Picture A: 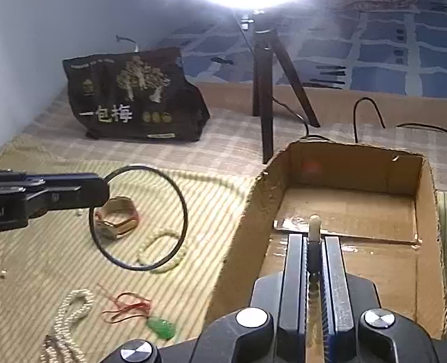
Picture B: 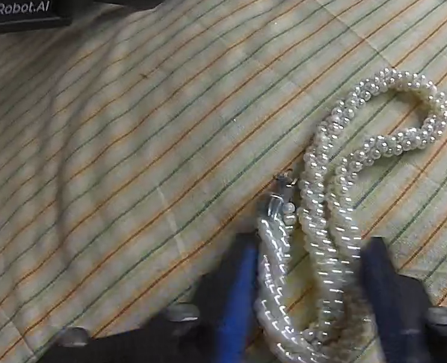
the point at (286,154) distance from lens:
134 millimeters
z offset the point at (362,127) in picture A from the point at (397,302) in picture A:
224 millimeters
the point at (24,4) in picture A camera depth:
644 millimeters
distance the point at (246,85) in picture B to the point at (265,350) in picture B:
101 millimeters
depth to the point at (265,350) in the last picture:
112 millimeters
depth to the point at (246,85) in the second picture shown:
147 millimeters
